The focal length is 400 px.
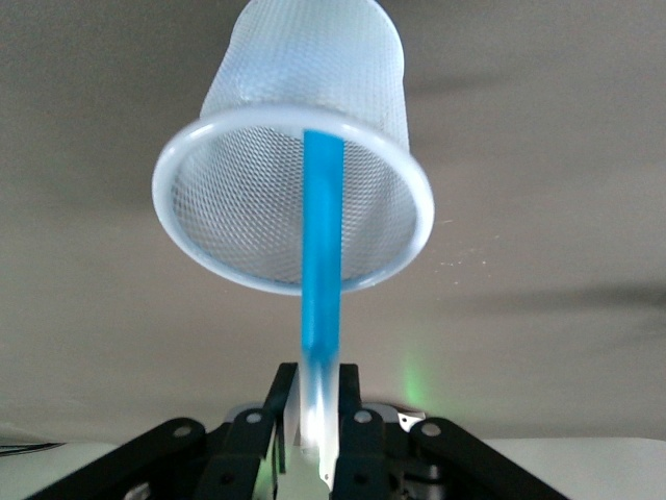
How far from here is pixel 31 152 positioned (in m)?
0.236

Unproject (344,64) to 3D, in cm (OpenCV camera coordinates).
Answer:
(0.3, -5.4, 11.5)

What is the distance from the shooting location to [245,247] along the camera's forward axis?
160 millimetres

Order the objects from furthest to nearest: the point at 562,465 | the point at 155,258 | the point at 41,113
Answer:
the point at 562,465
the point at 155,258
the point at 41,113

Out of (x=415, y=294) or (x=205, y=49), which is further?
(x=415, y=294)

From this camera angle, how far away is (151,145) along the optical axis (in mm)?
230

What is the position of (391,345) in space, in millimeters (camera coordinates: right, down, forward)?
(61, 103, 442)

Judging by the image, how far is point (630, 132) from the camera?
0.706ft

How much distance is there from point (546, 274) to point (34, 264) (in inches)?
16.56

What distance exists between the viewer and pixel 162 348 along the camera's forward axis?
0.463 metres

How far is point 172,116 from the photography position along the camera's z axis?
8.42 inches

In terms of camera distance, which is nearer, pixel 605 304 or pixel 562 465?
pixel 605 304

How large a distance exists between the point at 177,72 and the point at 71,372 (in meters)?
0.503

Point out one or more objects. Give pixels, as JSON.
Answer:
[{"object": "blue cup", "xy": [297, 177]}]

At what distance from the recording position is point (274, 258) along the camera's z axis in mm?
167

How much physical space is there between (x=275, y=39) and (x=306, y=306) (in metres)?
0.083

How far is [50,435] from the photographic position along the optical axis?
33.82 inches

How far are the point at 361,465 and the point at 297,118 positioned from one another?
0.276 ft
